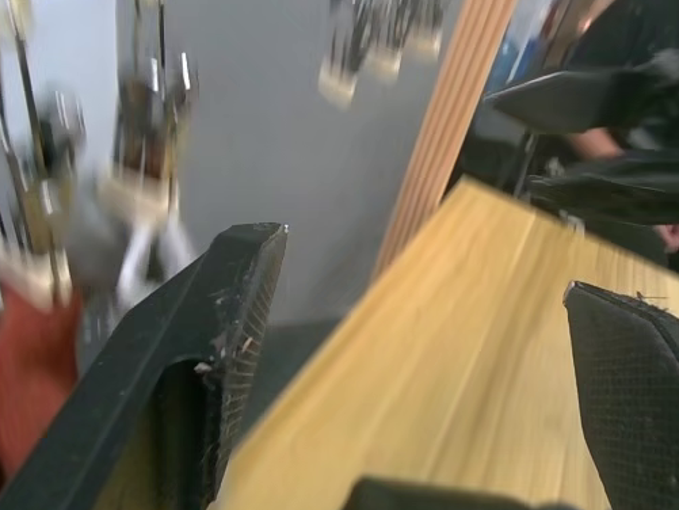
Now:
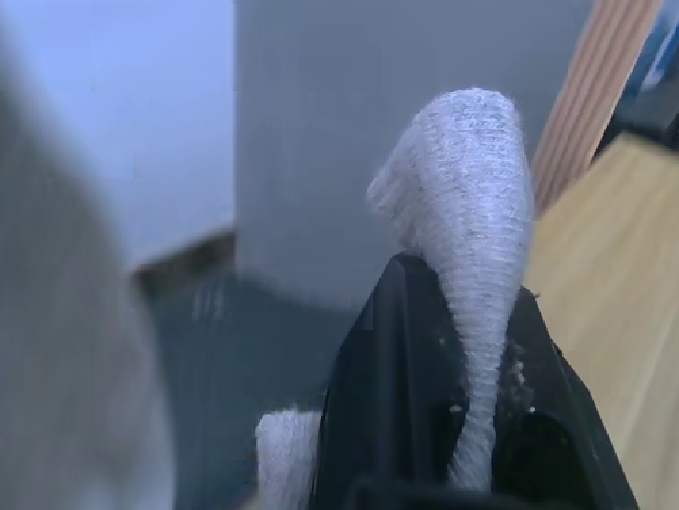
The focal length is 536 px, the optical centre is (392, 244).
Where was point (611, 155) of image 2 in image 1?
[456, 195]
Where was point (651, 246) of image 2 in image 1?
[483, 267]
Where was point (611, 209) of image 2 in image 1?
[455, 240]
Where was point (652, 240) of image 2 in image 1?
[484, 263]
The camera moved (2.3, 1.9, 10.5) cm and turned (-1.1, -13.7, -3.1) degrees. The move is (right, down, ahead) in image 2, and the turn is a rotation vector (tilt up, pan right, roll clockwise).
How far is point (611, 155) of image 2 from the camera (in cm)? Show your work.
Match in image 1: (456, 195)
Lens distortion: small
Corrected for the turn = (456, 195) rotated by (1.1, 13.7, 3.1) degrees = (596, 189)
Parallax in y = 189 - 155 = 34 px
Pixels from centre = 189 - 244 = -55 px
Depth = (focal length · move down - pixels from centre · move ahead) / parallax = (536 · 1.9 - (-55) · 10.5) / 34 = (1018.4 - (-577.5)) / 34 = 1595.9 / 34 = 46.9 cm
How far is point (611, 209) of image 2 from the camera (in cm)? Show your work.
Match in image 1: (455, 240)
Lens distortion: small
Corrected for the turn = (455, 240) rotated by (1.1, 13.7, 3.1) degrees = (592, 236)
Parallax in y = 236 - 209 = 27 px
Pixels from centre = 236 - 244 = -8 px
Depth = (focal length · move down - pixels from centre · move ahead) / parallax = (536 · 1.9 - (-8) · 10.5) / 27 = (1018.4 - (-84)) / 27 = 1102.4 / 27 = 40.8 cm
